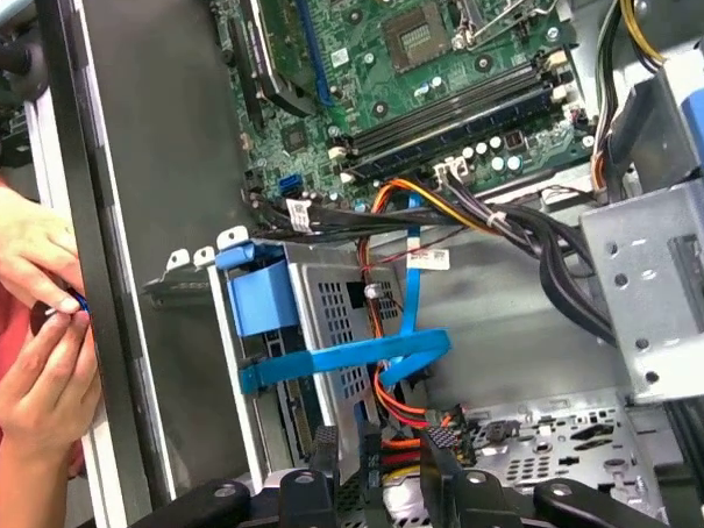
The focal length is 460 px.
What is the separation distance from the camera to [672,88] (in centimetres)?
13.9

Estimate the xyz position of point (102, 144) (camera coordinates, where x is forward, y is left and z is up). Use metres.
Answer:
(0.234, 0.127, 0.061)

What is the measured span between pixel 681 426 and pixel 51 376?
46.1 cm

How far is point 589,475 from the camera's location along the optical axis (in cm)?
19.3

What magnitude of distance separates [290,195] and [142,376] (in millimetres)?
185

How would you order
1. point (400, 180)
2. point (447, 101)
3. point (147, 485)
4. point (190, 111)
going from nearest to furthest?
point (147, 485), point (400, 180), point (447, 101), point (190, 111)

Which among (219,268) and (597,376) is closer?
(219,268)

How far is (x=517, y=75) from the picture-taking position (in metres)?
0.29

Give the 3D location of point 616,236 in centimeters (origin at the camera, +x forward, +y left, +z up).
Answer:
(14.2, -8.2, 0.9)

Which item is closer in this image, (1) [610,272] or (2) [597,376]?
(1) [610,272]

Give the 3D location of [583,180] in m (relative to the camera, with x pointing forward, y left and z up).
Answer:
(0.285, -0.144, 0.052)

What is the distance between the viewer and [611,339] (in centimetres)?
17.4

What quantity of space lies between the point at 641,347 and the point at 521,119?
193 millimetres

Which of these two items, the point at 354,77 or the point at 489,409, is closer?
the point at 489,409

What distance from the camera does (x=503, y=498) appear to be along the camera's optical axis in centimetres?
10.1

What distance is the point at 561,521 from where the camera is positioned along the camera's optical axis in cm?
10.1

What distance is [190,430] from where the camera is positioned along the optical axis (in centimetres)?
25.1

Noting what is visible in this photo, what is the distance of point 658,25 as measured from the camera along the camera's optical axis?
0.893 feet

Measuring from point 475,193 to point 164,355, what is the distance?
0.22 m

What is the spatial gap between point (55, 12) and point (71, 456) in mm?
449

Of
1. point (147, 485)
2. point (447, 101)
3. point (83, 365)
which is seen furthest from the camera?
point (83, 365)

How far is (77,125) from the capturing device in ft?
0.76

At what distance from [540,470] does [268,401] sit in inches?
5.13
